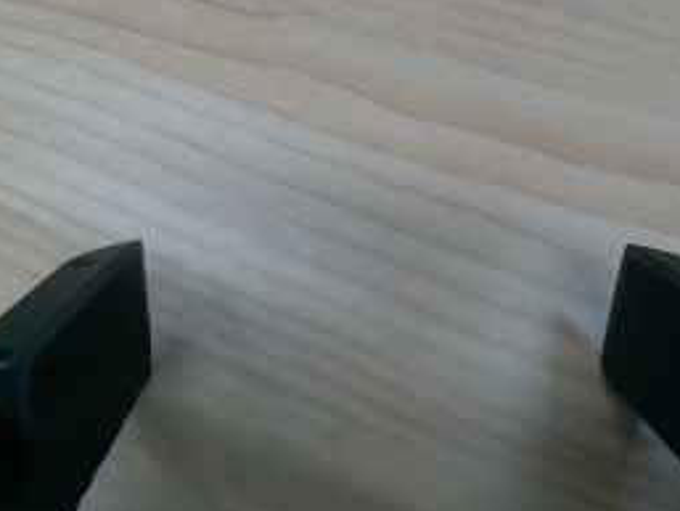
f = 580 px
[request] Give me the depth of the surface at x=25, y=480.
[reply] around 2.4 inches
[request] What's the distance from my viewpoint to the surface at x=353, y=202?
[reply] around 4.6 inches
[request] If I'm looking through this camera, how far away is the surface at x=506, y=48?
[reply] around 5.4 inches
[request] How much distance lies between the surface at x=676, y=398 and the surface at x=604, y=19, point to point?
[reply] around 4.1 inches
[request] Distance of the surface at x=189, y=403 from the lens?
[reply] around 3.9 inches
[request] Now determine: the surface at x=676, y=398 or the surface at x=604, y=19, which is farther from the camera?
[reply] the surface at x=604, y=19
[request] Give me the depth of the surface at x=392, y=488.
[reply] around 3.7 inches
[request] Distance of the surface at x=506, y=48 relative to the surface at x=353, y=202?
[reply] around 2.2 inches
